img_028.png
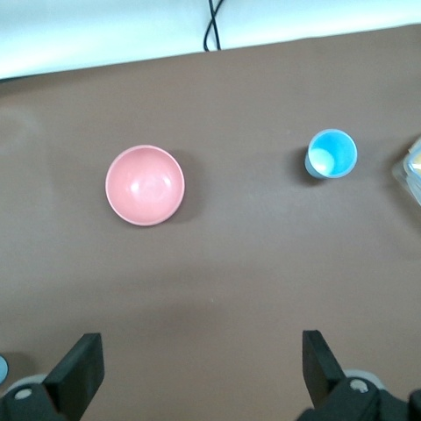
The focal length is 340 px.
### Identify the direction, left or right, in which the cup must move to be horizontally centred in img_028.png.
Left

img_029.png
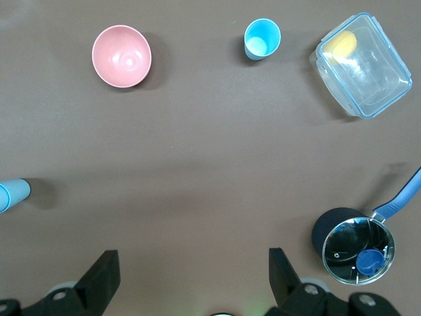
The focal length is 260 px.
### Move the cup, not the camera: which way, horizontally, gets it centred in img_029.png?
Right

